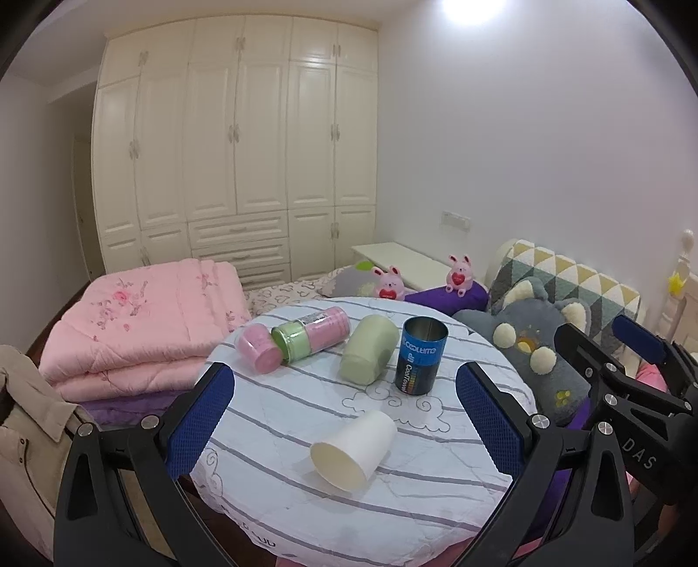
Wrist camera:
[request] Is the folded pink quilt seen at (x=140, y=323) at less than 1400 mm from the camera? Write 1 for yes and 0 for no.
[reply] 1
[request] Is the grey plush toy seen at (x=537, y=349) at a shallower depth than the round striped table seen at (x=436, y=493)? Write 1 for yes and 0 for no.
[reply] 0
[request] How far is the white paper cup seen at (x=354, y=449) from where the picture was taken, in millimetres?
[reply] approximately 223 mm
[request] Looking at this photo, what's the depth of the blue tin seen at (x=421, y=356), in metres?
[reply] approximately 0.340 m
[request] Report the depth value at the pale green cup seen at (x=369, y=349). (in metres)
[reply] approximately 0.394 m
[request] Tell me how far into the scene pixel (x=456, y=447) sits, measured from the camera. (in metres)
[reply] approximately 0.279 m
